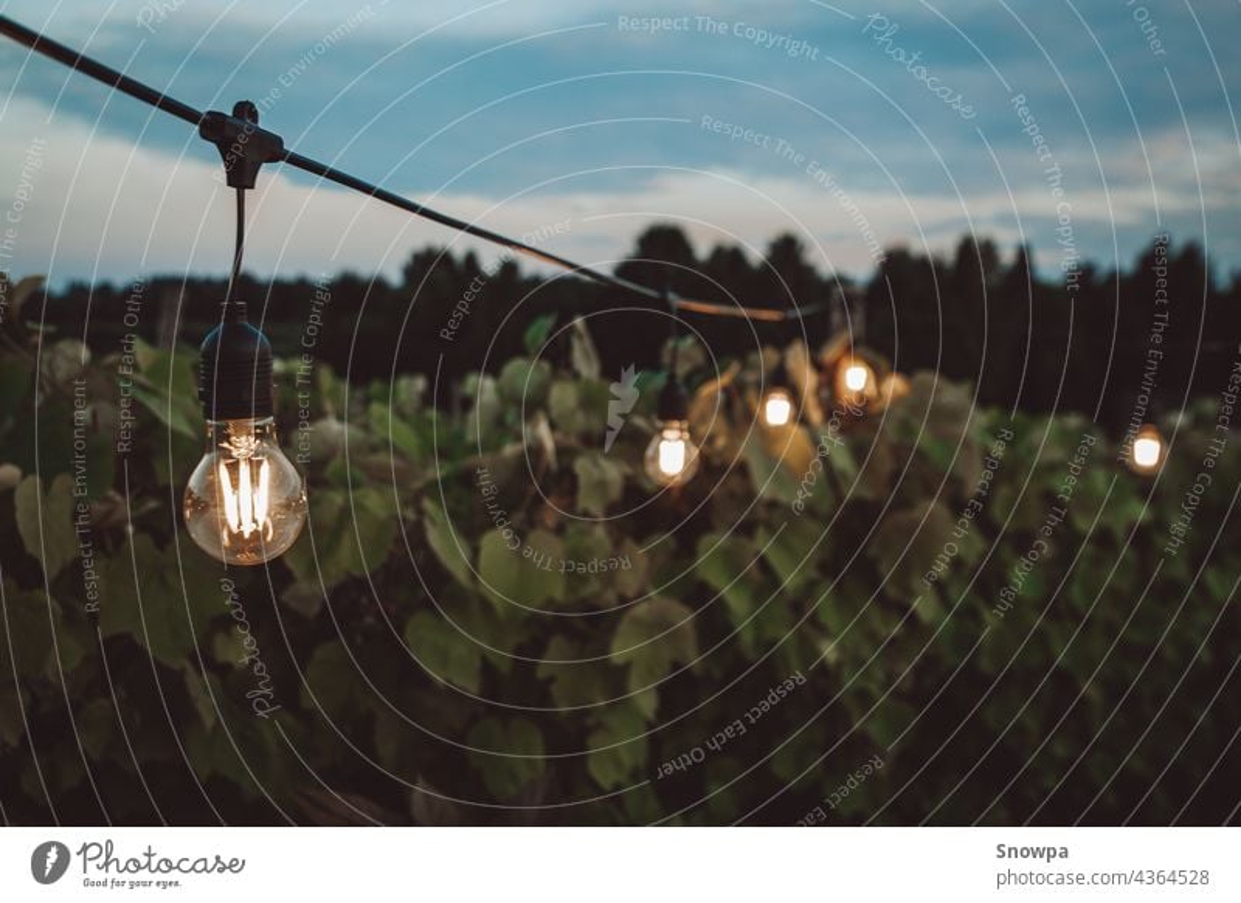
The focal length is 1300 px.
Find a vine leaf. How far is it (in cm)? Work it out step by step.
Location: (653, 641)
Edges: (629, 688), (683, 605)
Size in pixels = √((683 − 629)² + (688 − 605)²) = 99 px
Real size ≈ 8.5 cm
Depth = focal length × real size ÷ size in pixels = 1300 × 8.5 ÷ 99 = 111.6 cm
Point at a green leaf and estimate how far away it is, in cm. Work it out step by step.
Location: (162, 598)
Edges: (104, 579), (225, 613)
Size in pixels = √((225 − 104)² + (613 − 579)²) = 126 px
Real size ≈ 9.4 cm
Depth = focal length × real size ÷ size in pixels = 1300 × 9.4 ÷ 126 = 97.0 cm
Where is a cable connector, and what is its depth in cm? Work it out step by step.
Location: (241, 143)
Edges: (217, 110), (258, 174)
Size in pixels = √((258 − 217)² + (174 − 110)²) = 76 px
Real size ≈ 4.3 cm
Depth = focal length × real size ÷ size in pixels = 1300 × 4.3 ÷ 76 = 73.6 cm
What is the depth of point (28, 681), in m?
0.981
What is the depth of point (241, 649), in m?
1.023
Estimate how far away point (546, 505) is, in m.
1.122
